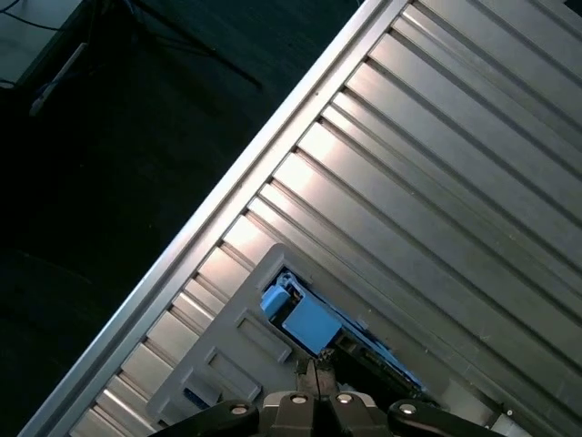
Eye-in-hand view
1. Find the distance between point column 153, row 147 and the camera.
1143 mm.
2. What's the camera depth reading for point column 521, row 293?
354 mm.
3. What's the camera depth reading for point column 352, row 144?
361 mm.
